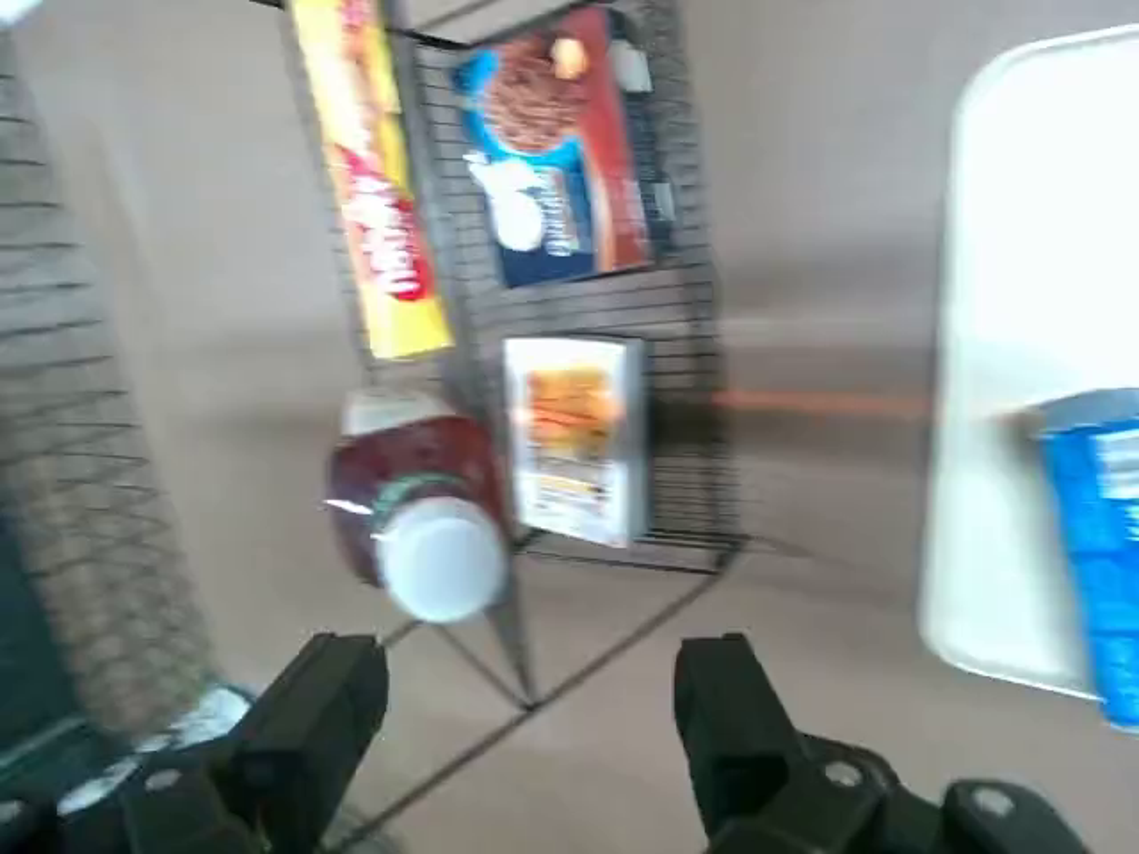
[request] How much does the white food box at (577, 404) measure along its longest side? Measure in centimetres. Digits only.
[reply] 15.9
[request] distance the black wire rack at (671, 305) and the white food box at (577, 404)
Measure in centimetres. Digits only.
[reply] 10.0
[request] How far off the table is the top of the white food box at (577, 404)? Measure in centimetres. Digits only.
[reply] 5.2
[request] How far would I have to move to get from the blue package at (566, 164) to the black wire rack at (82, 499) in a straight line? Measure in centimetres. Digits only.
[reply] 116.4
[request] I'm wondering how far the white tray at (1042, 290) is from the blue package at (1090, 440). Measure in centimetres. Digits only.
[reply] 9.2
